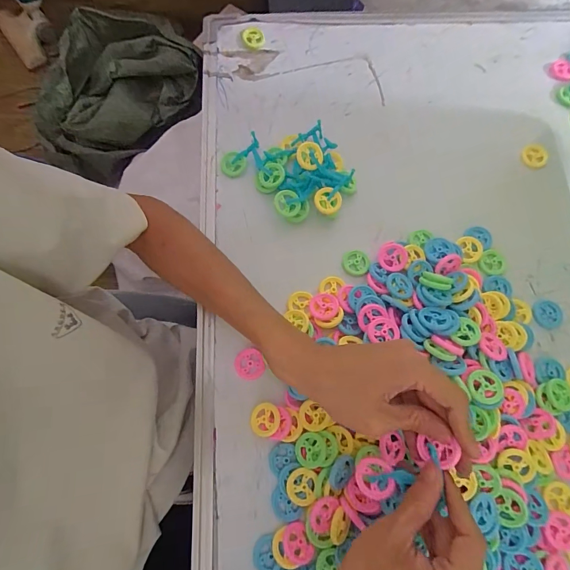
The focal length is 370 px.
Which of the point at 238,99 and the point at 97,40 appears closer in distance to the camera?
the point at 238,99

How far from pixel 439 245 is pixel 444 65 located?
0.27 metres

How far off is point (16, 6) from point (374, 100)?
1.32 m

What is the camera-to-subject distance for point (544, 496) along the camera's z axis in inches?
13.34

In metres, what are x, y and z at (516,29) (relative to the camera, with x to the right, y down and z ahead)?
(0.326, -0.360, 0.512)

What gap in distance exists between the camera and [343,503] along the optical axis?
31.6 cm

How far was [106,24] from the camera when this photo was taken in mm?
902

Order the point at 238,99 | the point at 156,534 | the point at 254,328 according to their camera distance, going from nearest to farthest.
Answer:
the point at 254,328 → the point at 156,534 → the point at 238,99

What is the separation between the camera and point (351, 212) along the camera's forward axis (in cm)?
53.1

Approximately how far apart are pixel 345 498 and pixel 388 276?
210 millimetres

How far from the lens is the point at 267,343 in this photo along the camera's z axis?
0.938 ft

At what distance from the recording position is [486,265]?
1.313 feet

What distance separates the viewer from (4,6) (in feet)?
3.65

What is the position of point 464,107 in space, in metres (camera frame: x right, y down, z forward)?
(0.231, -0.229, 0.469)

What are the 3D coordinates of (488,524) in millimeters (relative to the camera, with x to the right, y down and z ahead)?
(167, 197, 305)

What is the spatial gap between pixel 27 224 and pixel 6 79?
1.32 meters

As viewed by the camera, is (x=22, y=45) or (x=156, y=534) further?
(x=22, y=45)

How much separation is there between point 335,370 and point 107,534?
255mm

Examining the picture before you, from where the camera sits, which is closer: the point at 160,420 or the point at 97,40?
the point at 160,420

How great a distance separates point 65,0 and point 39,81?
302 millimetres

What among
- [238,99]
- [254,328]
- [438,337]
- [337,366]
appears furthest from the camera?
[238,99]

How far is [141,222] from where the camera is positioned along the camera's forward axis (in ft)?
1.09

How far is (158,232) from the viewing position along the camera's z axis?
13.60 inches
